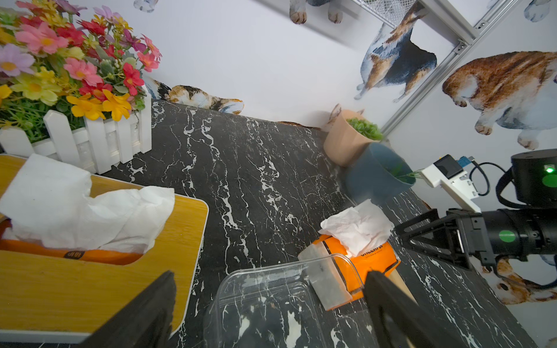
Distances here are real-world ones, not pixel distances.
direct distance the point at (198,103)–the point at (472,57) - 34.6 inches
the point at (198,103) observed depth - 20.9 inches
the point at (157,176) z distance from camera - 13.3 inches
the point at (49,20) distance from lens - 7.5 inches
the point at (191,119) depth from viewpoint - 18.4 inches
